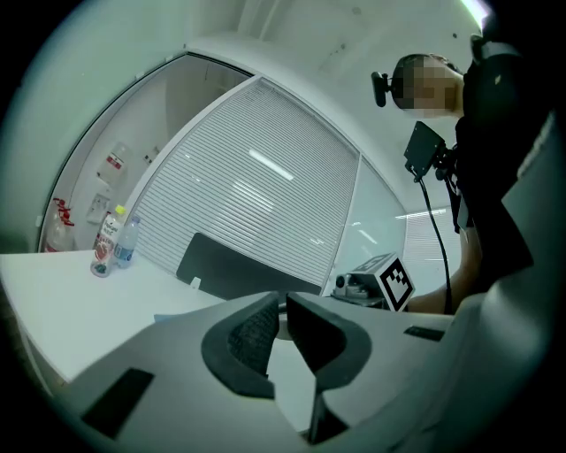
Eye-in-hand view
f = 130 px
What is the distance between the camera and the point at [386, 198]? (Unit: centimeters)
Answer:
135 centimeters
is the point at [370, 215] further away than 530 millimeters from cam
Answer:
Yep
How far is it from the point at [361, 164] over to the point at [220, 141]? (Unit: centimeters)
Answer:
132 centimeters
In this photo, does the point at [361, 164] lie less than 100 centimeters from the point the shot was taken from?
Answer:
Nope
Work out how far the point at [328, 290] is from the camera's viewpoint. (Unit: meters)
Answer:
0.85 meters
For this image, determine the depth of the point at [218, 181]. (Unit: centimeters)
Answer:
68 centimeters
